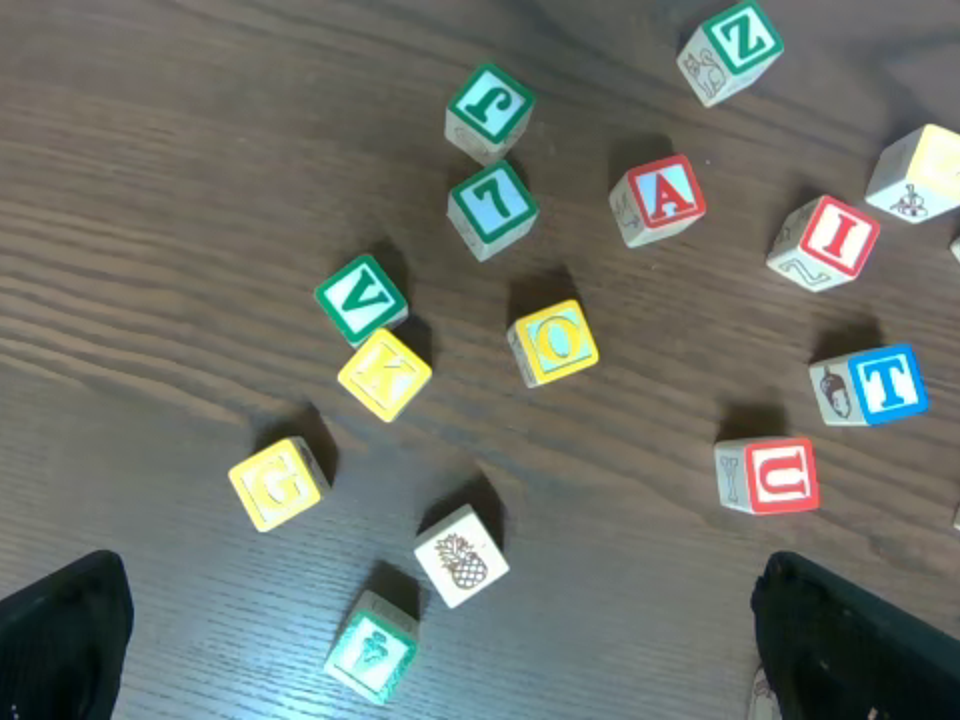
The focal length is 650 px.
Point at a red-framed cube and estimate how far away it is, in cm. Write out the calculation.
Position in the image: (657, 197)
Endpoints: (615, 214), (699, 186)
Size in pixels = √((699 − 615)² + (214 − 186)²) = 89 px
Actual size ≈ 3.8 cm
Distance from the camera = focal length × actual size / size in pixels = 650 × 3.8 / 89 = 27.8 cm
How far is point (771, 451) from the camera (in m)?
0.278
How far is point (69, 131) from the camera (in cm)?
31.8
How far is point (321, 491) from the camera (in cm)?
28.1
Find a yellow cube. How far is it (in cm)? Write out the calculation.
Position in the image: (385, 373)
Endpoints: (359, 352), (411, 398)
Size in pixels = √((411 − 359)² + (398 − 352)²) = 69 px
Actual size ≈ 3.0 cm
Distance from the camera = focal length × actual size / size in pixels = 650 × 3.0 / 69 = 28.3 cm
